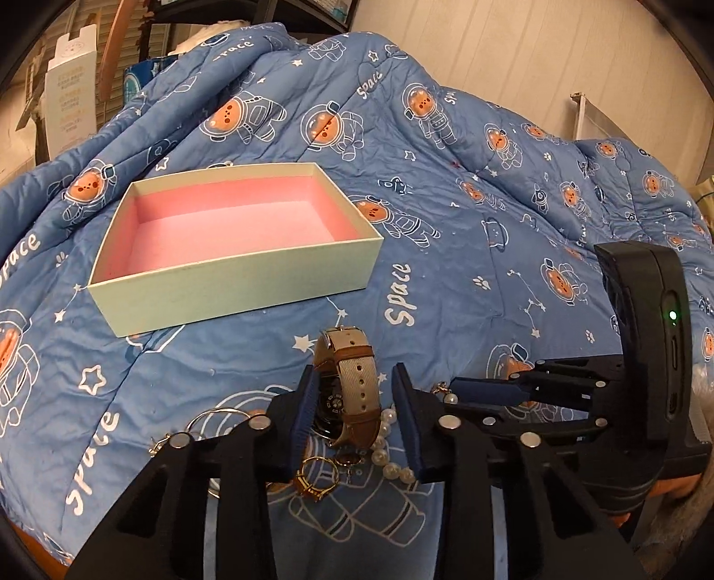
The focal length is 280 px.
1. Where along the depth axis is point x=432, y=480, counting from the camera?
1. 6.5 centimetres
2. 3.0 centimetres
1. 6.5 centimetres
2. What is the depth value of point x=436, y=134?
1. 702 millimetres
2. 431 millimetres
2. 431 millimetres
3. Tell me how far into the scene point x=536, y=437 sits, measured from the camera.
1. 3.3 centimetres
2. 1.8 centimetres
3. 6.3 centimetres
3. 6.3 centimetres
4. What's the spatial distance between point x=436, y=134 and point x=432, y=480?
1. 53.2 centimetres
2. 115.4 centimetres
1. 53.2 centimetres
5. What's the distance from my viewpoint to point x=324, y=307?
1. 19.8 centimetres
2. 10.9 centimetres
1. 19.8 centimetres
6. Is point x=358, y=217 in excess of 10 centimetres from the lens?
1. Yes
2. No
1. Yes
